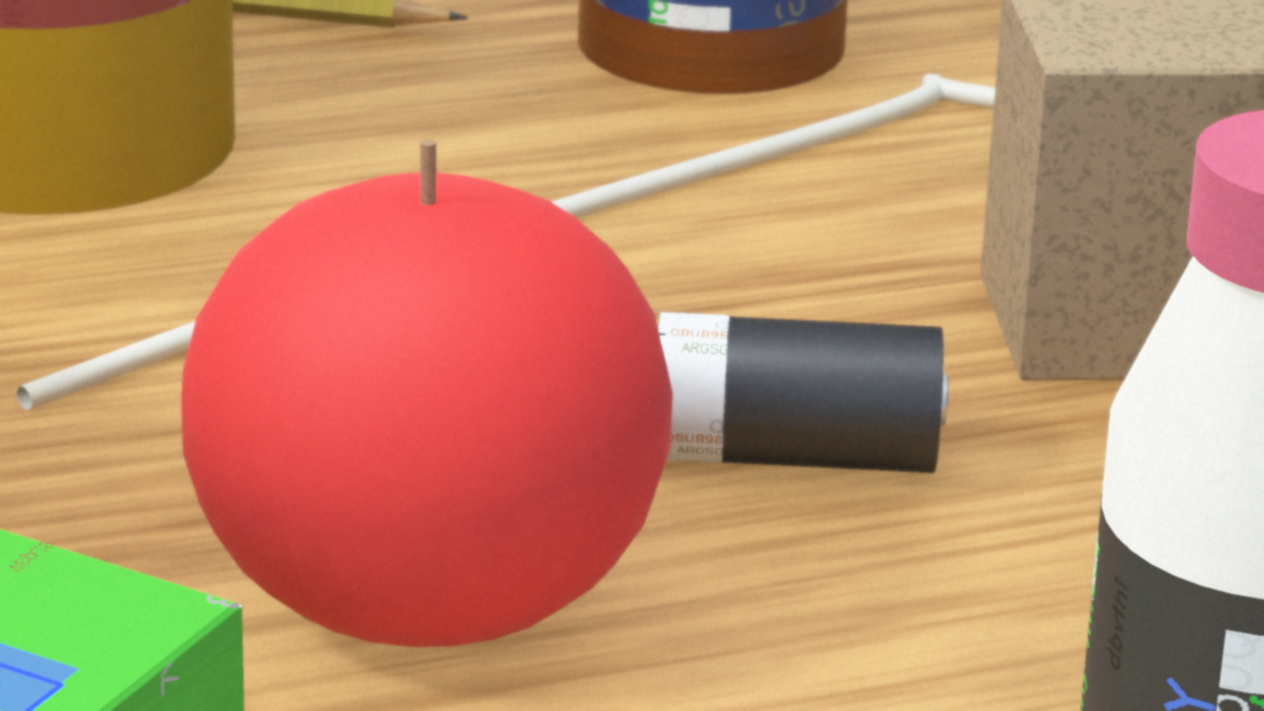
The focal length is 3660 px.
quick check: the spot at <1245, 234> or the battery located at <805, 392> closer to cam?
the spot at <1245, 234>
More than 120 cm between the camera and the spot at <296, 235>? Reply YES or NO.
NO
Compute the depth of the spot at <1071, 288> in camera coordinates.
roughly 67.2 cm
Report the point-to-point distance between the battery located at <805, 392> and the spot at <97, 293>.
roughly 15.1 cm
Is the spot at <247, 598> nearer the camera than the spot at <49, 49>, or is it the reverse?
the spot at <247, 598>
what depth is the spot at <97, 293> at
roughly 70.3 cm
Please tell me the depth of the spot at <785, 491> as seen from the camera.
roughly 64.1 cm
